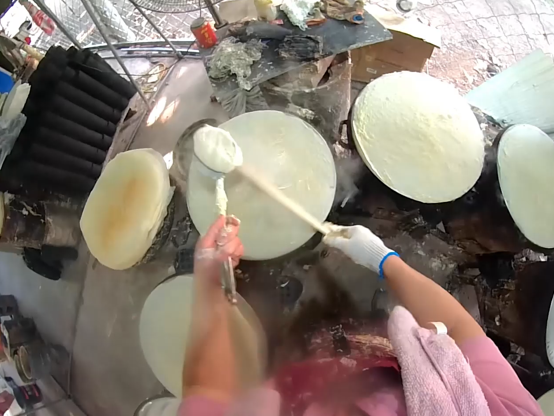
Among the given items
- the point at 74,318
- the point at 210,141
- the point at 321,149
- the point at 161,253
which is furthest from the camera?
the point at 74,318

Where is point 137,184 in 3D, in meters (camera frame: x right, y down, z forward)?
(-0.431, -0.079, 0.761)

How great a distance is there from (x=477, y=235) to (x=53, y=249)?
8.821 feet

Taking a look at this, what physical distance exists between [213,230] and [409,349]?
0.332 meters

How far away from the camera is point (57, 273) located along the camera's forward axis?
5.713 feet

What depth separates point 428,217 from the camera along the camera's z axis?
103.9 cm

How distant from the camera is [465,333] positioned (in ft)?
0.965

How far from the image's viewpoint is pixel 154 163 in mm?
772

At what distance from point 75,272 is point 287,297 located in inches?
75.76

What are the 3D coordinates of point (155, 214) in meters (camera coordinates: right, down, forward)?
(-0.343, 0.014, 0.713)

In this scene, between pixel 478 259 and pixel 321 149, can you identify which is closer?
pixel 321 149

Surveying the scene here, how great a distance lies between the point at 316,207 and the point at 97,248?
0.730 meters

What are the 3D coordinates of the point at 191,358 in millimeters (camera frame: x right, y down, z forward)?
(-143, 245, 383)

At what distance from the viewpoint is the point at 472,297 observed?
44.66 inches

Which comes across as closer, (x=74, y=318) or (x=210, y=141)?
(x=210, y=141)

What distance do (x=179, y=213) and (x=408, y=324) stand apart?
76.5 cm

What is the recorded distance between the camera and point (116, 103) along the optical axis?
145.3 cm

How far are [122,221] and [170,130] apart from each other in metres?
1.247

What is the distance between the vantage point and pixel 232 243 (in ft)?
1.369

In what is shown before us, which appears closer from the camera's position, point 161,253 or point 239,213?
point 239,213

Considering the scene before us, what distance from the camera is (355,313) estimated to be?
1.333m

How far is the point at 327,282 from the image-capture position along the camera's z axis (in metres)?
1.376

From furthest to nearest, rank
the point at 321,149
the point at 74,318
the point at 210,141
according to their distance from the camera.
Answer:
the point at 74,318, the point at 321,149, the point at 210,141
